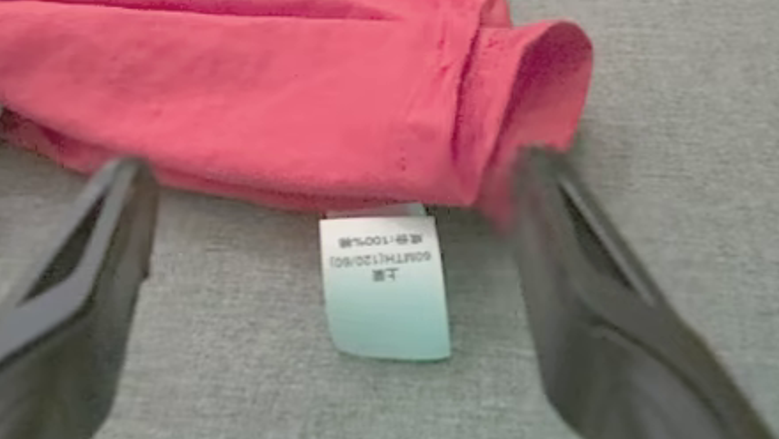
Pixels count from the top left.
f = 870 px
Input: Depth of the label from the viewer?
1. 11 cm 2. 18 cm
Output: 2
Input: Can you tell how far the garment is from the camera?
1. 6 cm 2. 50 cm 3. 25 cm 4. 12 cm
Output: 3
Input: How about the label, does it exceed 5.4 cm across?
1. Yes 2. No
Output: 2
